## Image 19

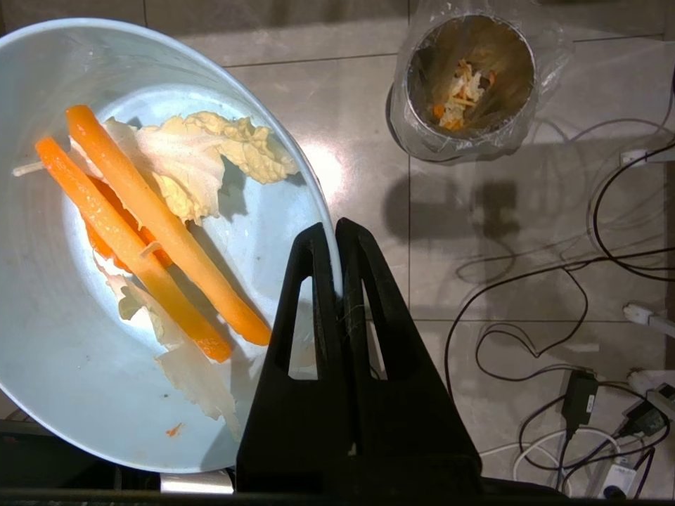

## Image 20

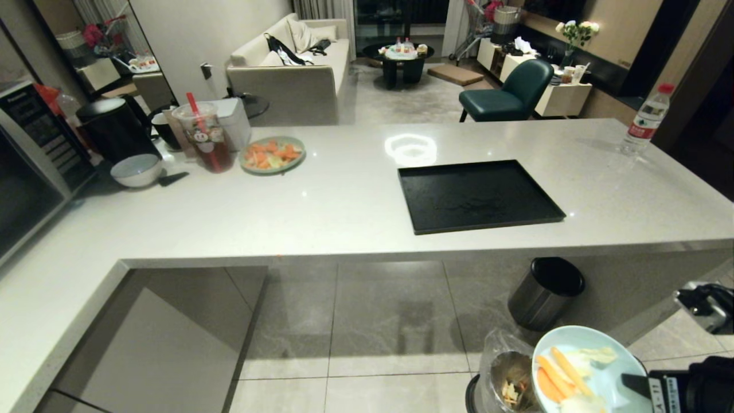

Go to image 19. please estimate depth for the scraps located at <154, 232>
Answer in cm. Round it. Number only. 14
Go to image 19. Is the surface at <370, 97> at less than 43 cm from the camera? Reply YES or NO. NO
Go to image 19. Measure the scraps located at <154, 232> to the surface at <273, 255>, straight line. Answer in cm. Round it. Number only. 4
